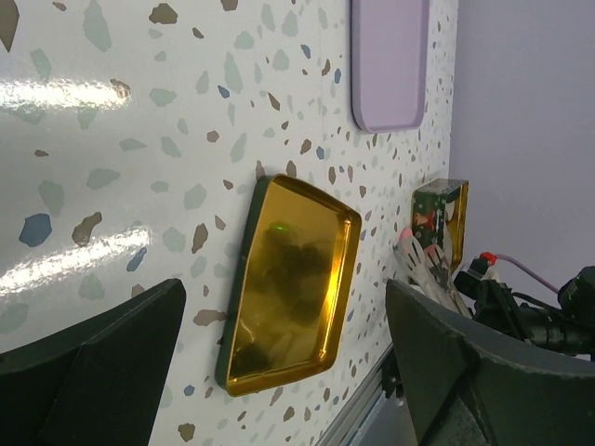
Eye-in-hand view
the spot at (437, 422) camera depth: 9.3 centimeters
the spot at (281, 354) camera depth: 33.8 centimeters
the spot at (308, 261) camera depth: 35.7 centimeters
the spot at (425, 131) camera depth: 61.5 centimeters
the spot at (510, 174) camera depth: 74.7 centimeters
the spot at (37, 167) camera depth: 16.2 centimeters
